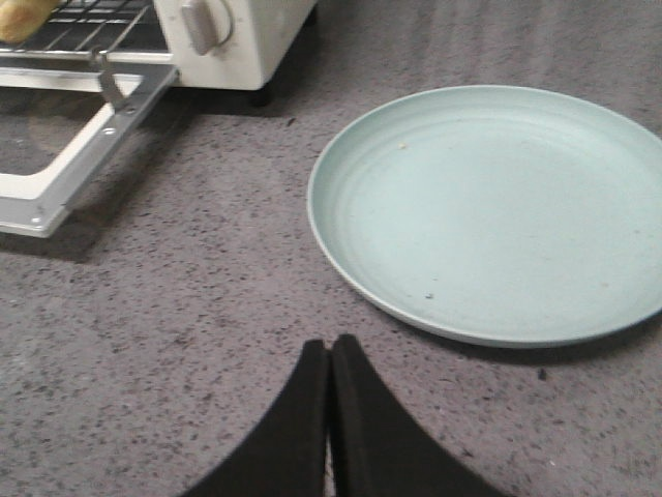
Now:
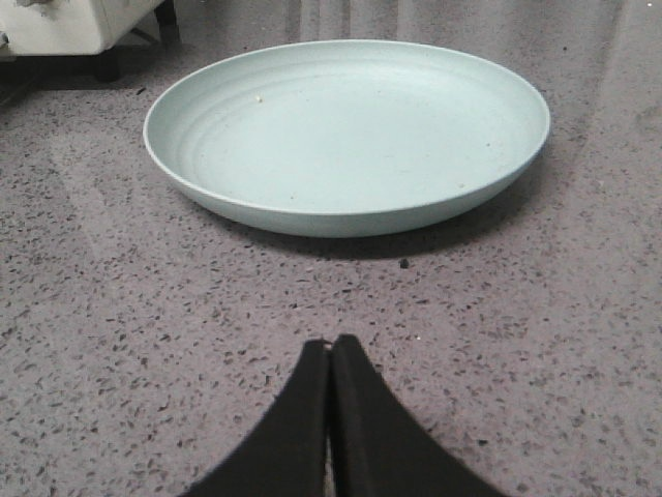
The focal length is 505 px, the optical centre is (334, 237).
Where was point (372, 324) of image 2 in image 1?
[510, 441]
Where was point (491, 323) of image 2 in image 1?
[623, 458]
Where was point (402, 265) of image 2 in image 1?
[541, 376]
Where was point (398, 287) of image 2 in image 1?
[536, 402]
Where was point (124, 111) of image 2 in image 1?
[277, 147]
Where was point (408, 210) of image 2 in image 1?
[555, 341]
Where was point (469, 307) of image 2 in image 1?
[602, 435]
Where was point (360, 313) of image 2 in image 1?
[499, 426]
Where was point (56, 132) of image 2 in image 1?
[221, 169]
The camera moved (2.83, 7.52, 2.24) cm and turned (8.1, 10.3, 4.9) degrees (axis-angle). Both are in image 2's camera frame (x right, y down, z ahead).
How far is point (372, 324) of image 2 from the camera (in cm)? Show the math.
In image 1: (510, 441)
Lens distortion: small
Corrected for the turn = (510, 441) rotated by (-8.1, -10.3, -4.9) degrees = (441, 504)
Parallax in y = 504 − 324 = 180 px
Pixels from centre = 504 − 237 = 267 px
Depth = (focal length × move down − pixels from centre × move ahead) ÷ parallax = (505 × 7.52 − 267 × 2.24) ÷ 180 = (3797.6 − 598.08) ÷ 180 = 3199.52 ÷ 180 = 17.8 cm
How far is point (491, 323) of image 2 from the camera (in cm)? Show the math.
In image 1: (623, 458)
Lens distortion: small
Corrected for the turn = (623, 458) rotated by (-8.1, -10.3, -4.9) degrees = (547, 503)
Parallax in y = 503 − 323 = 180 px
Pixels from centre = 503 − 237 = 266 px
Depth = (focal length × move down − pixels from centre × move ahead) ÷ parallax = (505 × 7.52 − 266 × 2.24) ÷ 180 = (3797.6 − 595.84) ÷ 180 = 3201.76 ÷ 180 = 17.8 cm
